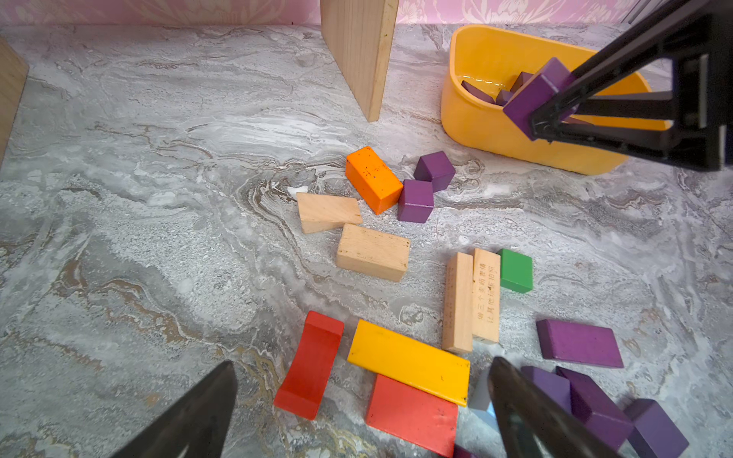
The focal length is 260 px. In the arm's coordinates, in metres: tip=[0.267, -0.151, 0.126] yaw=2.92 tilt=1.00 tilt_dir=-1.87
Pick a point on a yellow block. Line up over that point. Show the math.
Yellow block: pixel (409, 361)
Where the gripper would land: (344, 378)
Error right in the picture: about 0.048 m
Error up in the picture: about 0.011 m
Picture right, in the arm's axes = (cos(yaw), sin(yaw)) = (cos(2.92), sin(2.92)) = (-0.976, 0.220)
Picture up, in the arm's axes = (-sin(yaw), cos(yaw)) = (-0.220, -0.976)
Move = error right * picture right + error up * picture up = 0.048 * (-0.976, 0.220) + 0.011 * (-0.220, -0.976) = (-0.049, 0.000) m
New position = tip + move = (0.267, -0.151) + (-0.049, 0.000) = (0.218, -0.151) m
Distance to move = sqrt((-0.049)^2 + 0.000^2) = 0.049 m
Lined up before moving (within 0.02 m)? 0.049 >= 0.02, so no
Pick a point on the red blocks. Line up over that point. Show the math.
Red blocks: pixel (412, 412)
Where the gripper would land: (344, 378)
Error right in the picture: about 0.047 m
Error up in the picture: about -0.019 m
Picture right, in the arm's axes = (cos(yaw), sin(yaw)) = (cos(2.92), sin(2.92)) = (-0.976, 0.220)
Picture up, in the arm's axes = (-sin(yaw), cos(yaw)) = (-0.220, -0.976)
Move = error right * picture right + error up * picture up = 0.047 * (-0.976, 0.220) + (-0.019) * (-0.220, -0.976) = (-0.042, 0.029) m
New position = tip + move = (0.267, -0.151) + (-0.042, 0.029) = (0.225, -0.122) m
Distance to move = sqrt((-0.042)^2 + 0.029^2) = 0.051 m
Lined up before moving (within 0.02 m)? 0.051 >= 0.02, so no
